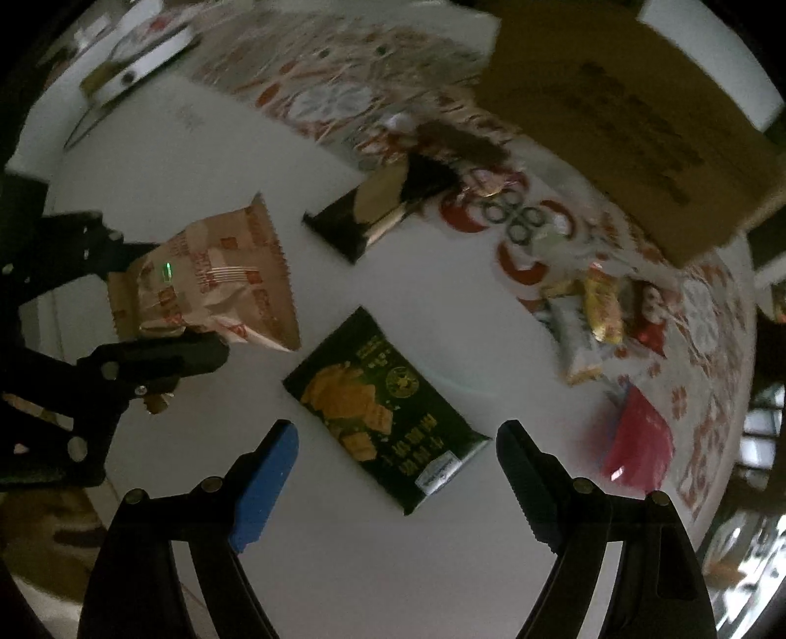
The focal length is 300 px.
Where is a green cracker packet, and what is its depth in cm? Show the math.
Position in the image: (388, 418)
Endpoints: (346, 449), (421, 376)
Apparent size = √((421 - 346)² + (449 - 376)²) = 105 px
Real size ≈ 4.5 cm
Depth = focal length × real size / apparent size = 300 × 4.5 / 105 = 12.9 cm
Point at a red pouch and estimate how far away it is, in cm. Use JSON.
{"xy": [639, 455], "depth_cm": 11.4}
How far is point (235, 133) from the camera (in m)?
0.181
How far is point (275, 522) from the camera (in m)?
0.119
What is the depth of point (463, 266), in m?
0.157
